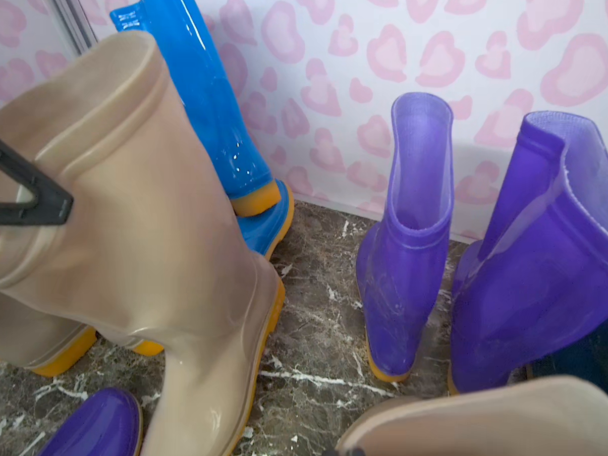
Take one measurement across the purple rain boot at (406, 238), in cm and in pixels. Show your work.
True size: about 28.7 cm
Edges: (374, 375), (439, 98)
Apparent size = sqrt((439 - 374)^2 + (375 - 98)^2) = 285 px
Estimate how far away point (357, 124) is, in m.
0.544
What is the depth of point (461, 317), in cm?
36.1
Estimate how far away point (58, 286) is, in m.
0.190
